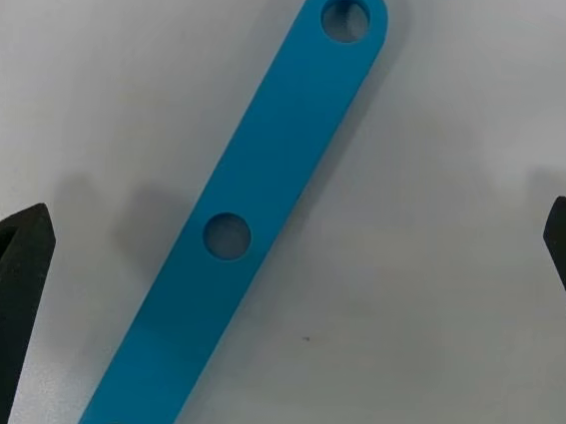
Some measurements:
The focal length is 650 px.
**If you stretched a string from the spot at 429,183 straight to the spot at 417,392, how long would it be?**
about 4.7 cm

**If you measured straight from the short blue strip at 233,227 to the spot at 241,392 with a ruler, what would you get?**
about 3.7 cm

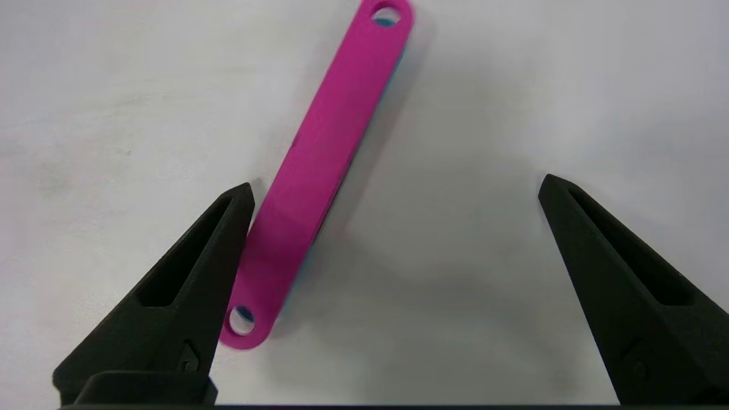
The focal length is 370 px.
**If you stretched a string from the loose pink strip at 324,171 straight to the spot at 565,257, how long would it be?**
about 7.7 cm

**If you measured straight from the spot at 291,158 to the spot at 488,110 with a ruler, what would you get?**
about 7.4 cm

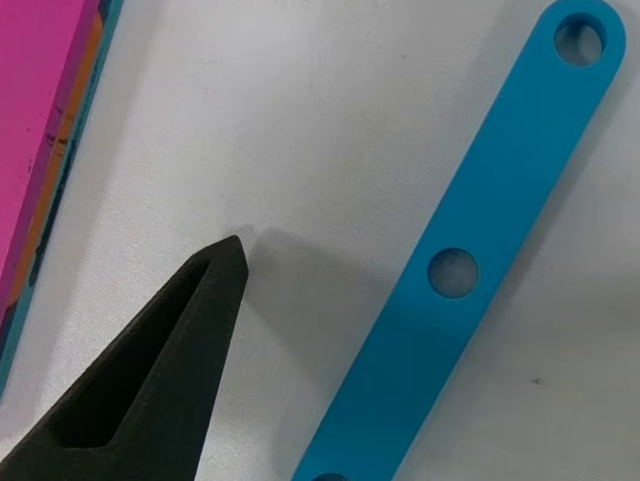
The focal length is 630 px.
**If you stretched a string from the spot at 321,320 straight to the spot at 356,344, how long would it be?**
about 0.9 cm

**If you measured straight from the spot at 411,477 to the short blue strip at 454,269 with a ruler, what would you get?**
about 4.6 cm

